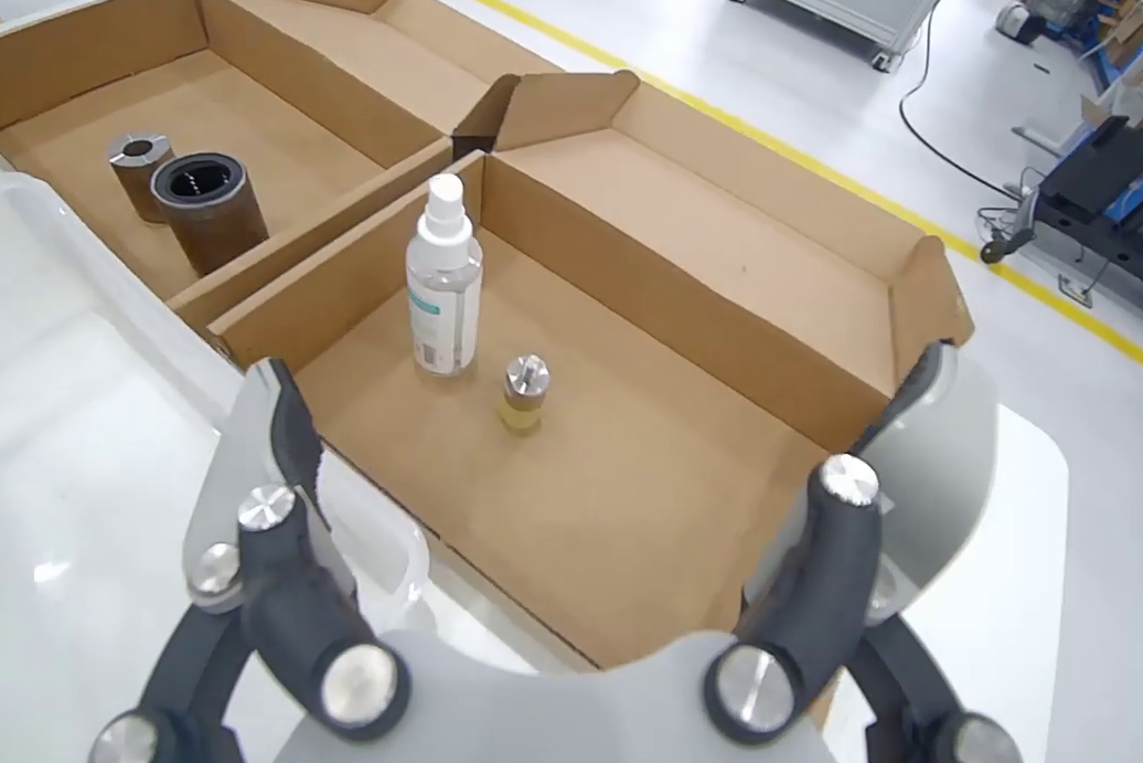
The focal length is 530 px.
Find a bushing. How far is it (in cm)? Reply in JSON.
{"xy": [204, 208], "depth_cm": 29.7}
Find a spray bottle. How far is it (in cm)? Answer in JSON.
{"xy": [444, 284], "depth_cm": 26.8}
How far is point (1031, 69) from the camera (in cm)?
294.3
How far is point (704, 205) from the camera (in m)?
0.452
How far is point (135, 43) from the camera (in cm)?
43.7
